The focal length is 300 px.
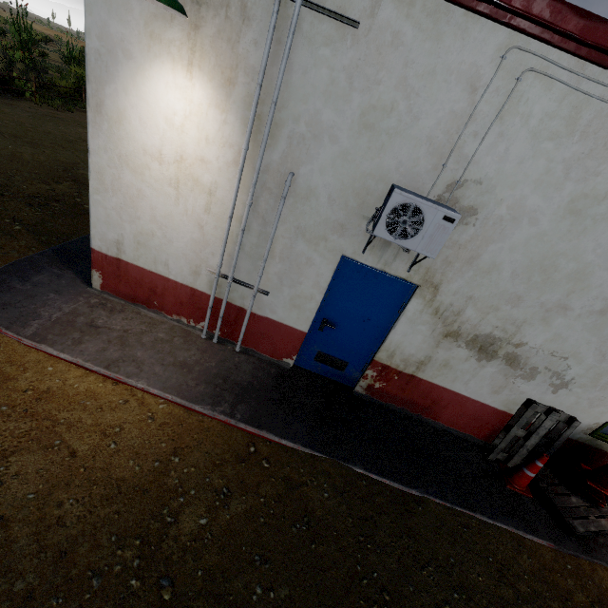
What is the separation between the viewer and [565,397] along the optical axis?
4582 mm

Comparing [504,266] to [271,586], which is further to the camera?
[504,266]

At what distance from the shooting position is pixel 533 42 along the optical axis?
9.25 ft

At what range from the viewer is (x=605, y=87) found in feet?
9.46

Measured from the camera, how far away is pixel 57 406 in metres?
3.50

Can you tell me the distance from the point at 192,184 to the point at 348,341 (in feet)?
10.5

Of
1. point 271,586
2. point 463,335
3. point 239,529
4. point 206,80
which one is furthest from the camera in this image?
point 463,335

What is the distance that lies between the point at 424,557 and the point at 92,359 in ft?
15.5

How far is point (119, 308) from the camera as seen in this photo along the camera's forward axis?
4973 millimetres

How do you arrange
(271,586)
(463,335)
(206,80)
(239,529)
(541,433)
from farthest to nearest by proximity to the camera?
(541,433) → (463,335) → (206,80) → (239,529) → (271,586)

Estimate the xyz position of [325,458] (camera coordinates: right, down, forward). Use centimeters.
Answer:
(28, 205, 403)

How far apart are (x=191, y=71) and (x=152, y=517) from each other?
4673 mm

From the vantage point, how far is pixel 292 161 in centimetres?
365

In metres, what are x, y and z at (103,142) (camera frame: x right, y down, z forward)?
(-2.60, -2.08, 3.94)

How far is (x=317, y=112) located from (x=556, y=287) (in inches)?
142

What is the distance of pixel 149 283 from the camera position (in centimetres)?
488

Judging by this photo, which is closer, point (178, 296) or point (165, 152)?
point (165, 152)

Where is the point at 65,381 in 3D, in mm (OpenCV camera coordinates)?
(-2958, 959, 3764)

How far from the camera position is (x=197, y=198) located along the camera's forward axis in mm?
4074

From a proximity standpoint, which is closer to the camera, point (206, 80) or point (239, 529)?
point (239, 529)

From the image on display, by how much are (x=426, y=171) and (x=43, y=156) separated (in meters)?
10.8

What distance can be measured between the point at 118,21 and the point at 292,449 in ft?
17.6

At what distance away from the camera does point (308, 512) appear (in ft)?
11.3
